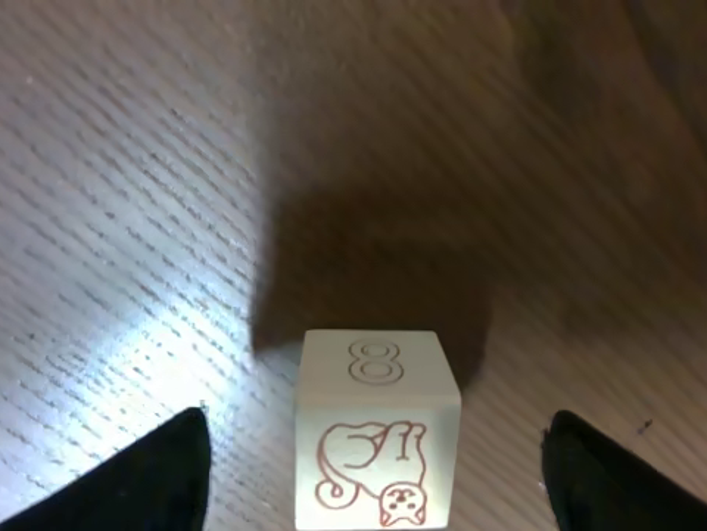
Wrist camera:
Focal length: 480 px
distance between pixel (205, 456) and pixel (18, 381) (m) ... 0.05
3D distance between pixel (167, 416) and pixel (626, 413) (m) ... 0.12
estimated depth of pixel (420, 142) (m) ... 0.10
